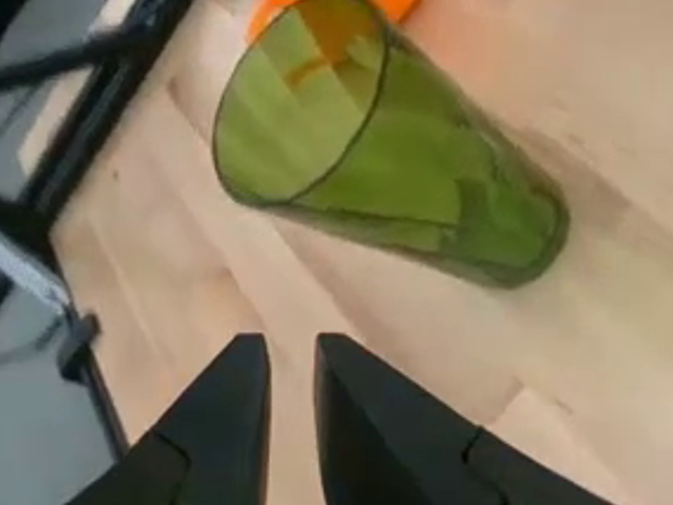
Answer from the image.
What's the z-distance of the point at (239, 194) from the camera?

Roughly 29.5 centimetres from the viewpoint.

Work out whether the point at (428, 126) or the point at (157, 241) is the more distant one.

The point at (157, 241) lies farther out.

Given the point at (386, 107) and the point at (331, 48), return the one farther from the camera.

The farther one is the point at (331, 48).

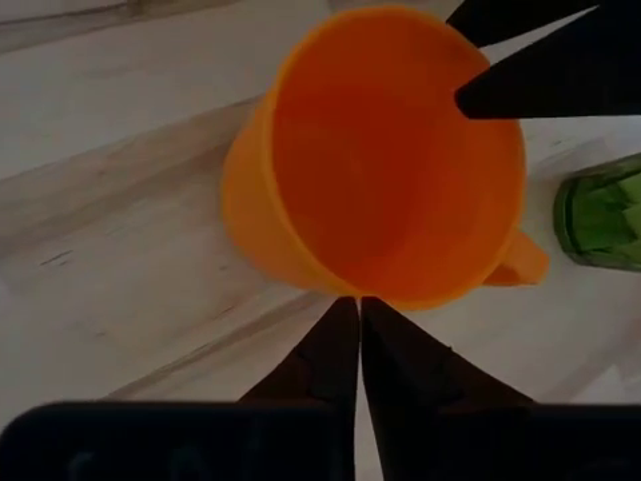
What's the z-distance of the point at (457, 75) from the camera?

Roughly 14.0 centimetres from the viewpoint.

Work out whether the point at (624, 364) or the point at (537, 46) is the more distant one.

The point at (624, 364) lies farther out.

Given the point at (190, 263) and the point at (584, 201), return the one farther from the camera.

The farther one is the point at (584, 201).

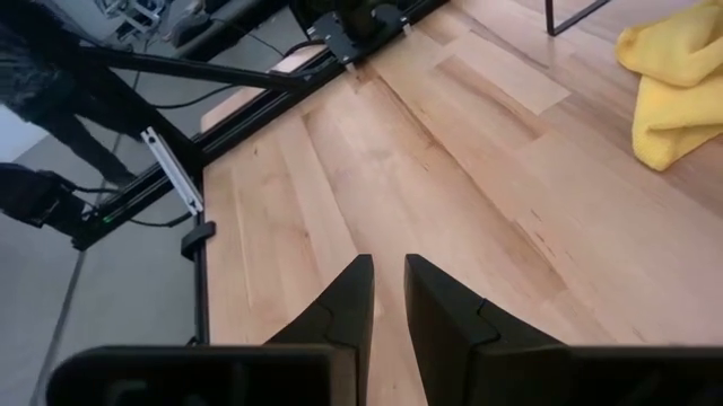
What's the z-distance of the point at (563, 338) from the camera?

Roughly 25.6 centimetres from the viewpoint.

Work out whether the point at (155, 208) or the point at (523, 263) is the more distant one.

The point at (155, 208) lies farther out.

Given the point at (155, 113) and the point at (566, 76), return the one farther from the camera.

The farther one is the point at (155, 113).

